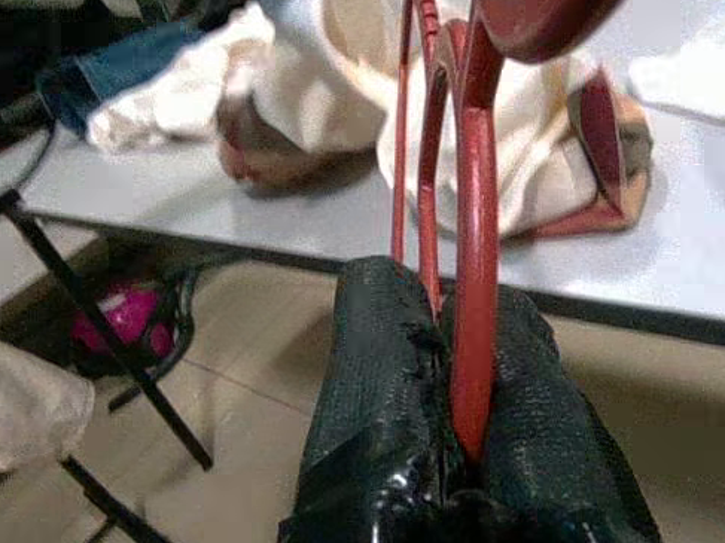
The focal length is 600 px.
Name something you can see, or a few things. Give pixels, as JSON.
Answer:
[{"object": "hanger", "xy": [474, 274]}]

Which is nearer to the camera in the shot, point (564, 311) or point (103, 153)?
point (564, 311)

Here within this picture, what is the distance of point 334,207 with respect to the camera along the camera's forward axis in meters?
0.377

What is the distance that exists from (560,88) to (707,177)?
0.086m

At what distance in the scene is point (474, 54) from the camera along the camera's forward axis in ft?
0.211

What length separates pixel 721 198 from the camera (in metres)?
0.267

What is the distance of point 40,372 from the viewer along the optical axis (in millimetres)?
890

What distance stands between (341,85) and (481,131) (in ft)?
0.923

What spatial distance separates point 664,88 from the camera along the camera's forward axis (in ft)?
1.175

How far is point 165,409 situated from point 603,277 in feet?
3.427

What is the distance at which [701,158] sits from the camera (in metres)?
0.296

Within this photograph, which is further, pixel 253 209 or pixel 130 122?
pixel 130 122

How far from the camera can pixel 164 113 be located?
2.105 feet

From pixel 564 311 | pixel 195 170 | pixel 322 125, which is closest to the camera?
pixel 564 311

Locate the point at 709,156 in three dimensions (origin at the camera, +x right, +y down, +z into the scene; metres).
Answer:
(0.177, -0.058, 0.294)

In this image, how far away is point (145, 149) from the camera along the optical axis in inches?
25.48

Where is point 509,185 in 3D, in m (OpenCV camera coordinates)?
(0.070, -0.040, 0.278)

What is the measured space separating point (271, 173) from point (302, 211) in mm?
45
